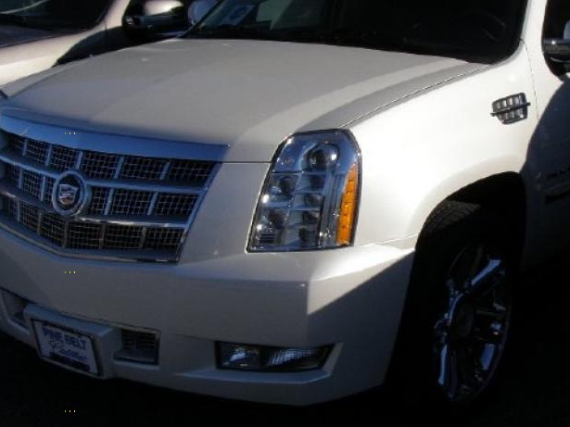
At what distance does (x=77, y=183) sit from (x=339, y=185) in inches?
35.1

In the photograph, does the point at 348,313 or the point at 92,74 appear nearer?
the point at 348,313

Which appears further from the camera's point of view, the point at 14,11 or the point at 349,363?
the point at 14,11

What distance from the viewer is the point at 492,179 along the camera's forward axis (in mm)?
4005

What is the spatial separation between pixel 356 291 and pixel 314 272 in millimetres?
154

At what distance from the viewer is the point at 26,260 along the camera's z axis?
372cm

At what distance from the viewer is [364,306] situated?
337cm

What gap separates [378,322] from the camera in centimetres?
343

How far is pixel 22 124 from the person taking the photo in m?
3.96

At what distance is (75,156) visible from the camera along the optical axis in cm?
369

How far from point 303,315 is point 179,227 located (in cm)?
48

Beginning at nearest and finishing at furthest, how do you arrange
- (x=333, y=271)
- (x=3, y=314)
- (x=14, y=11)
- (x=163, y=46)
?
1. (x=333, y=271)
2. (x=3, y=314)
3. (x=163, y=46)
4. (x=14, y=11)

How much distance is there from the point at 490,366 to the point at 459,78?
1.07 m

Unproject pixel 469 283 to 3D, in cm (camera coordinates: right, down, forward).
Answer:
(66, 25, 390)

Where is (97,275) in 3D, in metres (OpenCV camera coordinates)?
(-0.58, 0.19, 3.50)

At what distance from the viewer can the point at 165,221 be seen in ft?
11.3

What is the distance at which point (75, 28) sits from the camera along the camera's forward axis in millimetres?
6193

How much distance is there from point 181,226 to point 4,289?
2.72 feet

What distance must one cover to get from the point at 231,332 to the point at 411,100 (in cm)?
99

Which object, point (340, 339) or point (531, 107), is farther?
point (531, 107)

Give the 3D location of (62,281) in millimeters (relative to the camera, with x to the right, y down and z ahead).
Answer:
(-711, 216, 3596)

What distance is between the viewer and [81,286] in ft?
11.6

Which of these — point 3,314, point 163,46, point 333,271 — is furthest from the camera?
point 163,46
